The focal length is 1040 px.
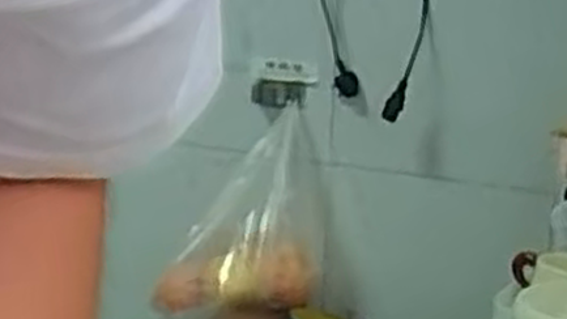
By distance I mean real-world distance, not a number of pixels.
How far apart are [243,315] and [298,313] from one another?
0.257 feet

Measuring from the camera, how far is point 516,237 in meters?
1.258

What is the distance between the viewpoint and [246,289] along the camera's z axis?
138.6 centimetres

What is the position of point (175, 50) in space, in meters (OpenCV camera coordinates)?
(-0.039, -0.040, 0.385)

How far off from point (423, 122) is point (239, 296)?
0.345 metres

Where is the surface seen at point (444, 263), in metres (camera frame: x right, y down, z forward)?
(0.211, 0.136, 1.349)

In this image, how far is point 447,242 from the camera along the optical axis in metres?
1.352

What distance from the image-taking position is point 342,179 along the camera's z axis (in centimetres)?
150.2

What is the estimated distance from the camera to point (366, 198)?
4.800 ft

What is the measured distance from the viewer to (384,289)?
142.1 centimetres

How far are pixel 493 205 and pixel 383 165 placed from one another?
0.214 metres

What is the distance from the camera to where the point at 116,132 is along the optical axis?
399 mm

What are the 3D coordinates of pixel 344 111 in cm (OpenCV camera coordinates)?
(8.8, -6.9, 149.6)

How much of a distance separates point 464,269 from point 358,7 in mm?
410

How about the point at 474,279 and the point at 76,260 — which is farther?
the point at 474,279

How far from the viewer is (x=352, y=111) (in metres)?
1.480

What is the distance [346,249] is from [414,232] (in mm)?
121

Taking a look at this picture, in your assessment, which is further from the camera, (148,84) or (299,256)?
(299,256)

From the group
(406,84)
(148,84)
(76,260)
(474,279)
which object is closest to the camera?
(148,84)

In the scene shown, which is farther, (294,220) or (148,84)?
(294,220)

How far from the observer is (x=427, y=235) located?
137.8cm

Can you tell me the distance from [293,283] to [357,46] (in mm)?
345

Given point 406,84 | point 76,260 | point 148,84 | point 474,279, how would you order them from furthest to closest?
1. point 406,84
2. point 474,279
3. point 76,260
4. point 148,84
